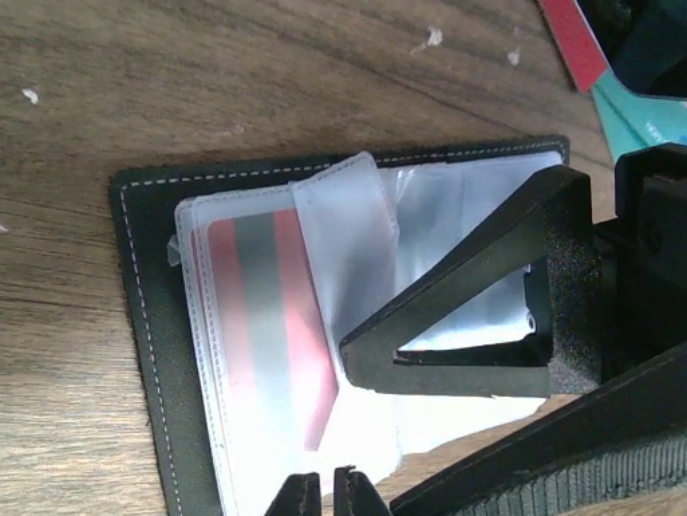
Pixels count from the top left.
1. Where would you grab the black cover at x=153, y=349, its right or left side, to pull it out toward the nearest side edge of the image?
left
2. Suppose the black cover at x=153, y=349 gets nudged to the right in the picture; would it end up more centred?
yes
